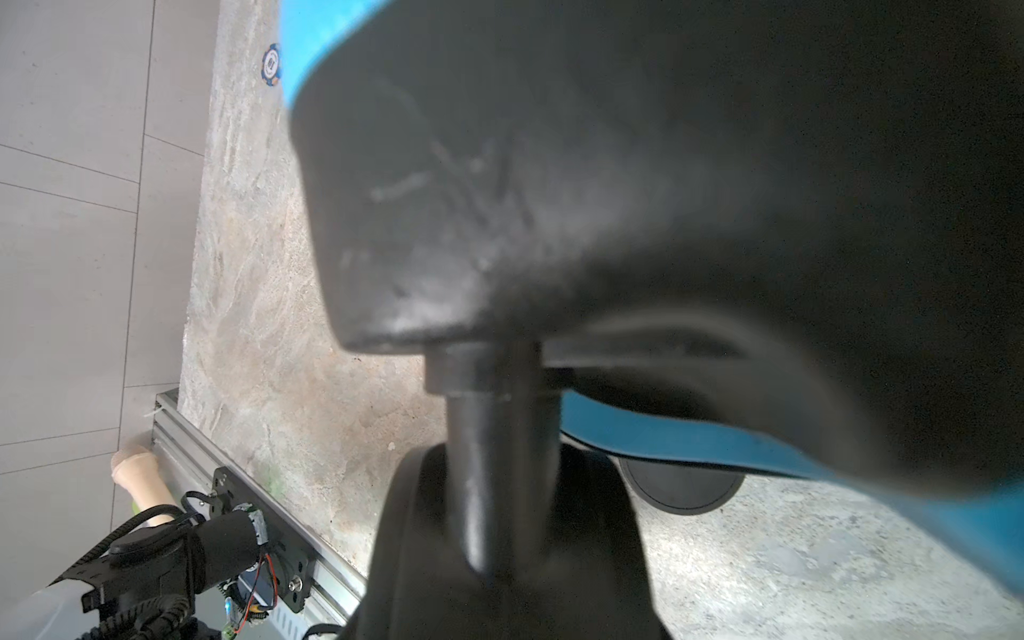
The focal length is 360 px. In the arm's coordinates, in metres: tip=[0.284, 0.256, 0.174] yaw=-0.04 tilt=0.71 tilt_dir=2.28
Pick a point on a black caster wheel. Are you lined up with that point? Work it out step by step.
Black caster wheel: at (680, 489)
Going straight down, the gripper lands at: (614, 433)
Error right in the image ~ 0.038 m
Error up in the image ~ -0.027 m
Image right, in the arm's axes = (cos(yaw), sin(yaw)) = (cos(-0.04), sin(-0.04)) = (0.999, -0.040)
Image up, in the arm's axes = (-sin(yaw), cos(yaw)) = (0.040, 0.999)
Move = error right * image right + error up * image up = 0.038 * (0.999, -0.040) + (-0.027) * (0.040, 0.999) = (0.037, -0.028) m
New position = tip + move = (0.284, 0.256) + (0.037, -0.028) = (0.321, 0.228) m
Distance to move = sqrt(0.037**2 + (-0.028)**2) = 0.046 m
Lined up (within 0.02 m)? 0.046 >= 0.02, so no
